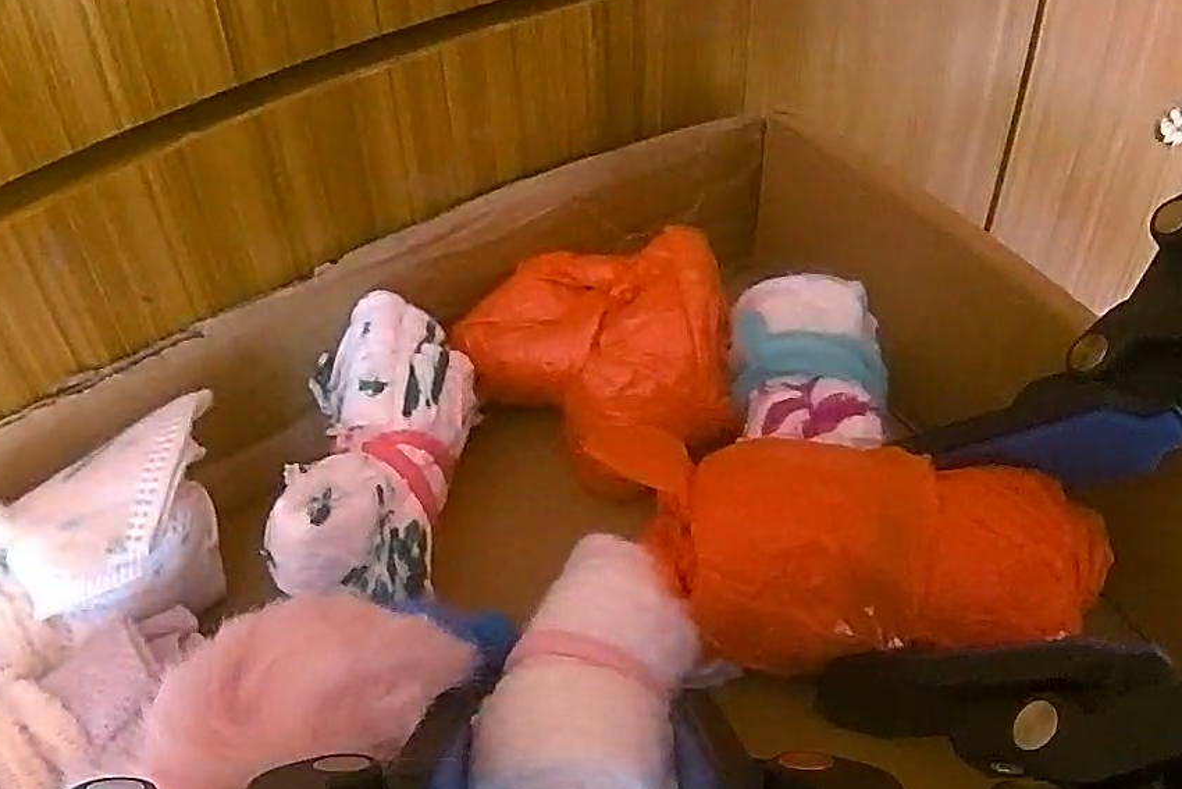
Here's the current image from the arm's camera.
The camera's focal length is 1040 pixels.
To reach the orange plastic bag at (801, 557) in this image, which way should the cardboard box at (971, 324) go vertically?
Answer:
down
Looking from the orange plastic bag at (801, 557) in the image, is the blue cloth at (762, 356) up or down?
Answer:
up
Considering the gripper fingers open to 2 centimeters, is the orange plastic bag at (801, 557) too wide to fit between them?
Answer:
yes
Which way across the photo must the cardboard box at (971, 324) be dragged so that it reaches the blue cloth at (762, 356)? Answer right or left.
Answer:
left
